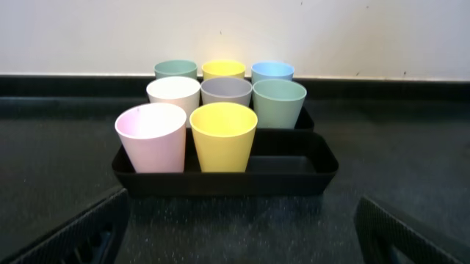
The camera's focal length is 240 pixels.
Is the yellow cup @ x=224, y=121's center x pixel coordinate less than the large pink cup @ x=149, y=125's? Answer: no
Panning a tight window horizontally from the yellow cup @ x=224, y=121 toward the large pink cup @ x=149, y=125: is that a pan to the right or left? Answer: left
